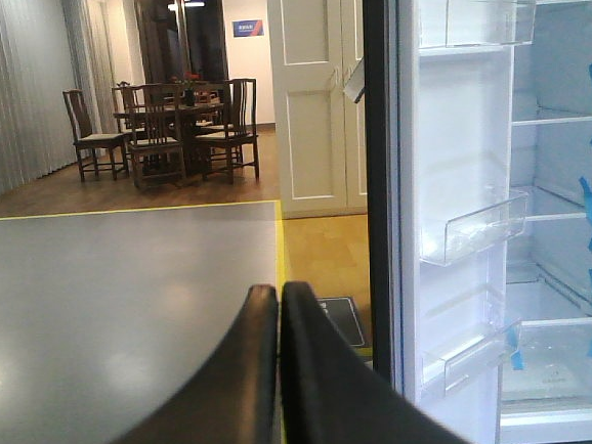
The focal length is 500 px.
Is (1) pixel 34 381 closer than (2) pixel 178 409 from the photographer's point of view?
No

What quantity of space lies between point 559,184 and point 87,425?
5.386 feet

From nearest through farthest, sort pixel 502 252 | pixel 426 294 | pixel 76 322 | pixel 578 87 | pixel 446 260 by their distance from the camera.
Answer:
pixel 446 260 → pixel 426 294 → pixel 502 252 → pixel 578 87 → pixel 76 322

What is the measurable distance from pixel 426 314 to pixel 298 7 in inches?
118.68

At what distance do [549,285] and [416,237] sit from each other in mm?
942

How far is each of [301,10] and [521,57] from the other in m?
2.261

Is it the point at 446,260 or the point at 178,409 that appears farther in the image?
the point at 446,260

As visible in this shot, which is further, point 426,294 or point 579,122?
point 579,122

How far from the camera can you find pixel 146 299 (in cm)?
254.6

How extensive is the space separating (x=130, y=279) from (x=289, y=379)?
113.06 inches

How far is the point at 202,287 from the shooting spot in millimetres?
2628

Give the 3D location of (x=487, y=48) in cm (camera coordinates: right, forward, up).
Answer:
(36.3, 96.9, 33.1)

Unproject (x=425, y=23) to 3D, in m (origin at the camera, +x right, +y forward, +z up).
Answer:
(0.225, 0.879, 0.347)

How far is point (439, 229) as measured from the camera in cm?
95.9

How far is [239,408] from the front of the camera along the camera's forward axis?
2.74 inches

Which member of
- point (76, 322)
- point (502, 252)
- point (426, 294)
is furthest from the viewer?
point (76, 322)

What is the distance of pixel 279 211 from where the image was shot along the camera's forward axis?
13.019 feet

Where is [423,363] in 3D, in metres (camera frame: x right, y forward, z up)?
(0.259, 1.064, -0.288)

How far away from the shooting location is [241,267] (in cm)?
287.0

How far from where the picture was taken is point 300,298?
4.36 inches

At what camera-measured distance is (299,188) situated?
391.5cm

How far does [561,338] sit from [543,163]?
550 mm

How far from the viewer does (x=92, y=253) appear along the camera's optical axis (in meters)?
3.300
